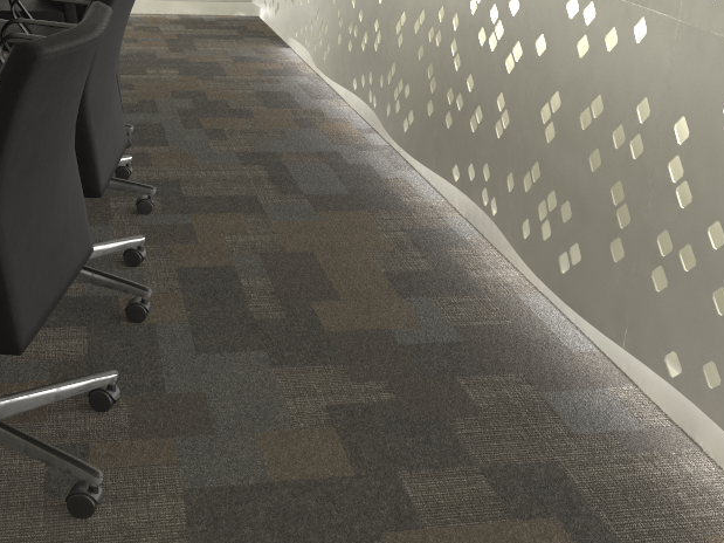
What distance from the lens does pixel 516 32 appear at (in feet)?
8.25

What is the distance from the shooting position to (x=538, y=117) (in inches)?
95.7

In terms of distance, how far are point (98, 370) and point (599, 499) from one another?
99cm

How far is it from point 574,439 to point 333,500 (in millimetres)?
508

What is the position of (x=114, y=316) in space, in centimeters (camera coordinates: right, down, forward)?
(-56, 10, 231)

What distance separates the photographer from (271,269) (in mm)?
2631

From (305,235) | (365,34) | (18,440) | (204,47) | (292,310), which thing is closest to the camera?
(18,440)

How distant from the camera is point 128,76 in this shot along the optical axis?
4.63m

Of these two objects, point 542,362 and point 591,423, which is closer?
point 591,423

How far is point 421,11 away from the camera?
3.24 meters

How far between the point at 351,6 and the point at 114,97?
1.99 m

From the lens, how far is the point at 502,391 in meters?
2.12

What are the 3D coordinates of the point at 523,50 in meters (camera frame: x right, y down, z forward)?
(0.39, -0.53, 2.49)

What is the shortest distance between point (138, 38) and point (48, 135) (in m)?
4.28

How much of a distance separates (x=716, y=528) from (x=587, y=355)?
61cm

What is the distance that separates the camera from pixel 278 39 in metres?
5.77

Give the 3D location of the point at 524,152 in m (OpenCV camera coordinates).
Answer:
(0.39, -0.29, 2.51)

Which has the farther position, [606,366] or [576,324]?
[576,324]

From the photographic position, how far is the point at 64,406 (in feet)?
6.35

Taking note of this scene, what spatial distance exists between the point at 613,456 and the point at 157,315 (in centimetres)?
103

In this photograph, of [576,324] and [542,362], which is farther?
[576,324]

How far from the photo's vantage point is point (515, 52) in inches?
107

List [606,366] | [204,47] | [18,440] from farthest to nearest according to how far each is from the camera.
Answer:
[204,47] > [606,366] > [18,440]
